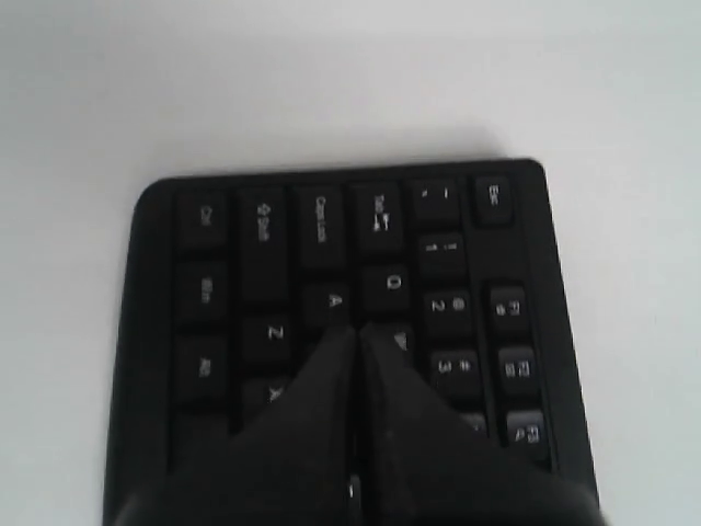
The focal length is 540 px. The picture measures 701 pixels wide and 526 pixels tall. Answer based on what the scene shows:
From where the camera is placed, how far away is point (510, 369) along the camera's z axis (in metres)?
0.163

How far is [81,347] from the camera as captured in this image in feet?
0.590

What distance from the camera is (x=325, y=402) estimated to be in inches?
3.22

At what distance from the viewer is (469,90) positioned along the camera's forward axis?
0.691 feet

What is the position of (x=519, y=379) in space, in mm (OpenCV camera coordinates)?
(51, 42, 162)

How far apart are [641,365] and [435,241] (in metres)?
0.085

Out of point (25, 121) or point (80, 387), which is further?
point (25, 121)

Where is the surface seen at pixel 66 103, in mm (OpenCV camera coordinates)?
(-105, -50, 201)

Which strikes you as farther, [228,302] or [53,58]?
[53,58]

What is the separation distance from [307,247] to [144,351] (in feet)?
0.195

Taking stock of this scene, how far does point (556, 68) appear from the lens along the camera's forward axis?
0.215 meters

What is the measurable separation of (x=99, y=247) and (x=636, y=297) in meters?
0.189

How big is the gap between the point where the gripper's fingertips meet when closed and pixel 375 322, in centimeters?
4.8

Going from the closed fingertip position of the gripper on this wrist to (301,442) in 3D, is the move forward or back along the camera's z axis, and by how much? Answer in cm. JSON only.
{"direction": "back", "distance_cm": 5.1}

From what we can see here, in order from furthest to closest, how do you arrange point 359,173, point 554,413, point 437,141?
point 437,141 → point 359,173 → point 554,413

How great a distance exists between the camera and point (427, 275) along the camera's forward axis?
0.170 meters

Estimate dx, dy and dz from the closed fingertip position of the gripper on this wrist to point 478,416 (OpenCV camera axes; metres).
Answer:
(0.036, 0.018, 0.039)

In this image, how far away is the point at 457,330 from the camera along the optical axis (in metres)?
0.166

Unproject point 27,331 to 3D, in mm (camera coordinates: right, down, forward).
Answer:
(-107, 30, 180)

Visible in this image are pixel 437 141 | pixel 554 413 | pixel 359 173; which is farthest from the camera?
pixel 437 141

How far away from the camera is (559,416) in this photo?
0.531 ft

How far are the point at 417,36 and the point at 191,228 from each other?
0.385 ft

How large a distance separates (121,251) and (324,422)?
13.8cm

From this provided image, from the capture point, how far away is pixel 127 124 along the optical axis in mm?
200

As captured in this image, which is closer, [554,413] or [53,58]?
[554,413]

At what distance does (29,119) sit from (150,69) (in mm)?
47

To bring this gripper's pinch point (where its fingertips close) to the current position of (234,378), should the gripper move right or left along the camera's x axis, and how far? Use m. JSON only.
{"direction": "left", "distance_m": 0.036}
